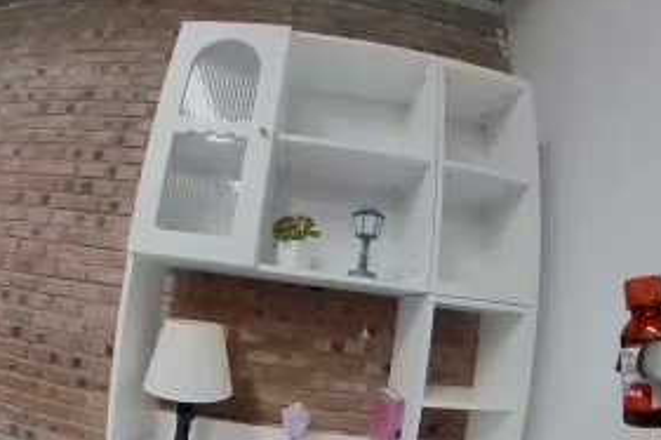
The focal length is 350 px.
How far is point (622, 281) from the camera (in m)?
0.687
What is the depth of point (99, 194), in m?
1.103
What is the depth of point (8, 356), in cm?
103.7
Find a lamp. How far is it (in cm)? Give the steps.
Location: (189, 363)
Endpoints: (152, 393), (231, 382)
Apparent size = √((231 − 152)² + (393 − 382)²) = 80 px
Physical size ≈ 18.3 cm
Distance from the camera = focal length × physical size / apparent size = 350 × 18.3 / 80 = 80.1 cm
